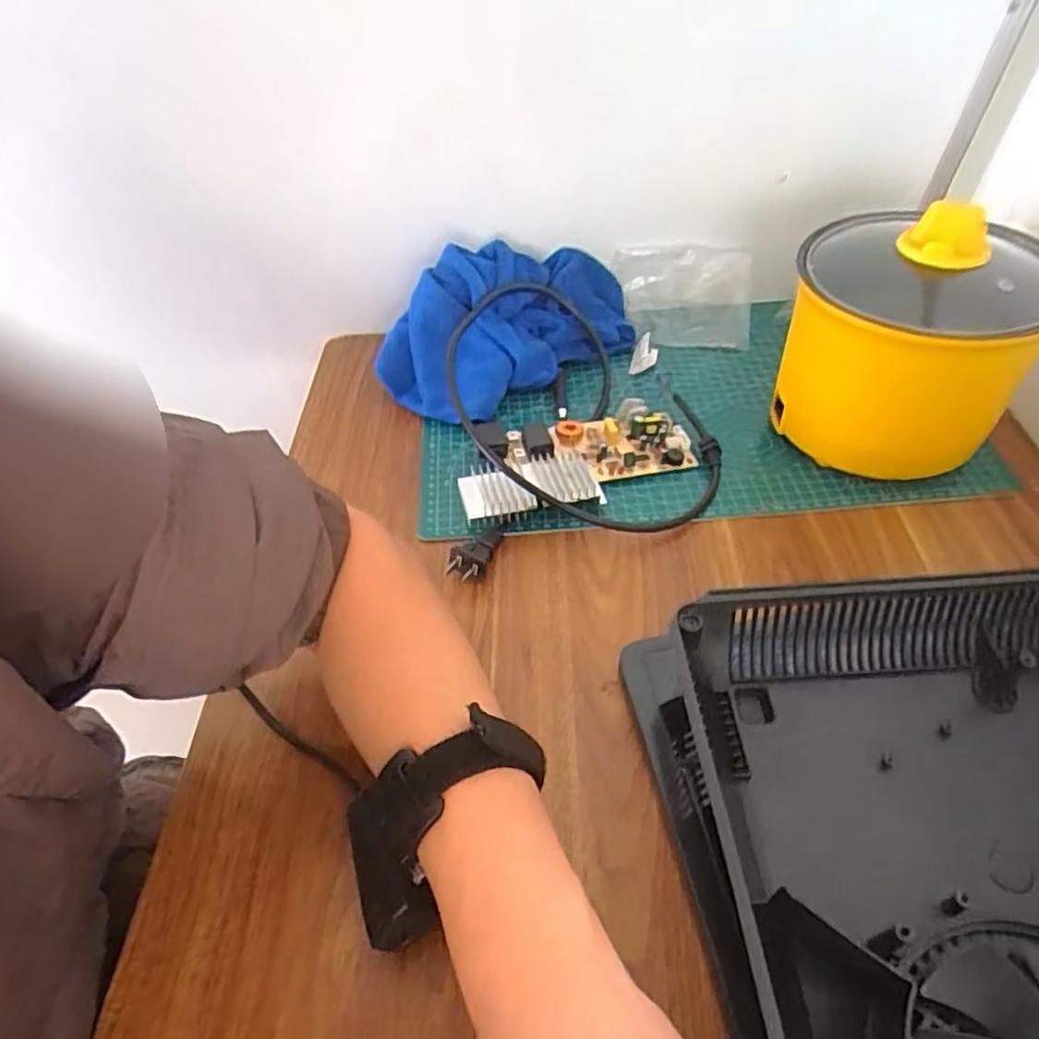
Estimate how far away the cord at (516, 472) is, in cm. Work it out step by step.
Endpoints: (459, 322), (693, 523)
Actual size ≈ 23.8 cm
Apparent size = sqrt((693 - 459)^2 + (523 - 322)^2) = 308 px
Focal length ≈ 670 px
Depth = focal length * actual size / apparent size = 670 * 23.8 / 308 = 51.8 cm
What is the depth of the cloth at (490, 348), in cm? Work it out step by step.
Endpoints: (382, 340), (634, 340)
Actual size ≈ 22.0 cm
Apparent size = 634 - 382 = 252 px
Depth = focal length * actual size / apparent size = 670 * 22.0 / 252 = 58.5 cm
